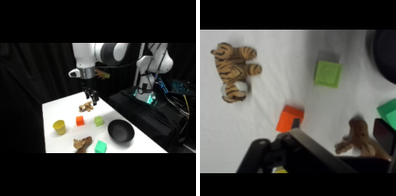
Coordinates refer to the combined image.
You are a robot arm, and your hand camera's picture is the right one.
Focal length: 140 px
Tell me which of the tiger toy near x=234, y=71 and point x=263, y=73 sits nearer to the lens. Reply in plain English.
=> Pretty sure it's the tiger toy near x=234, y=71.
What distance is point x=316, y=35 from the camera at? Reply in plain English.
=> 13.3 inches.
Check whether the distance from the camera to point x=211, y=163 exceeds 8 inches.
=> yes
